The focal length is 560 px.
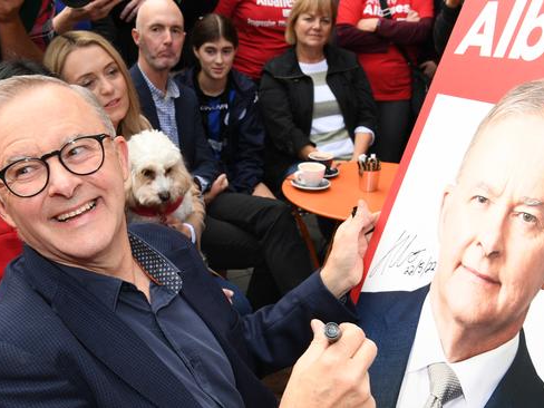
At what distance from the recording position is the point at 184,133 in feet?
10.1

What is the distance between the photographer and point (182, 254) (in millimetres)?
1459

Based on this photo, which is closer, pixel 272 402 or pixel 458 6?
pixel 272 402

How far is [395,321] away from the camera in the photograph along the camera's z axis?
1.21 metres

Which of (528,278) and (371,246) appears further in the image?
(371,246)

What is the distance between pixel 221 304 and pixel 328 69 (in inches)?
101

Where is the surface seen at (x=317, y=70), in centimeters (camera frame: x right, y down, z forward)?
(29, -87, 367)

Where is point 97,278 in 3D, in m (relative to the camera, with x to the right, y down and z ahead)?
(-0.36, 0.15, 1.14)

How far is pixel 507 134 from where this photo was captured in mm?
1006

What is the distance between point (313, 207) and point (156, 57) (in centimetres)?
118

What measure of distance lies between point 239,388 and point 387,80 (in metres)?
3.11

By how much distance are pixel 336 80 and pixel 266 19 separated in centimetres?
62

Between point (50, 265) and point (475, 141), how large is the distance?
860mm

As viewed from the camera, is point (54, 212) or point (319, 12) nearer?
point (54, 212)

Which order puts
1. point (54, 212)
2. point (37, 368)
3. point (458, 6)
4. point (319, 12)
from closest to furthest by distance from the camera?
1. point (37, 368)
2. point (54, 212)
3. point (458, 6)
4. point (319, 12)

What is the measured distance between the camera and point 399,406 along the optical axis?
1153 mm

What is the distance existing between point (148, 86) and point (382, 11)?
1847 mm

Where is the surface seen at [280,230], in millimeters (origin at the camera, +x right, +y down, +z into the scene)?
(43, 139, 2965)

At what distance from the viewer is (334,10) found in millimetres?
3601

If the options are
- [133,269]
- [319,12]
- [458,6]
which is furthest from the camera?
[319,12]

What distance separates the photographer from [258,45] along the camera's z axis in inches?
152

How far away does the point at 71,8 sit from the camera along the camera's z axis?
2306 millimetres

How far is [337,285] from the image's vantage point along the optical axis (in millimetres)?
1357
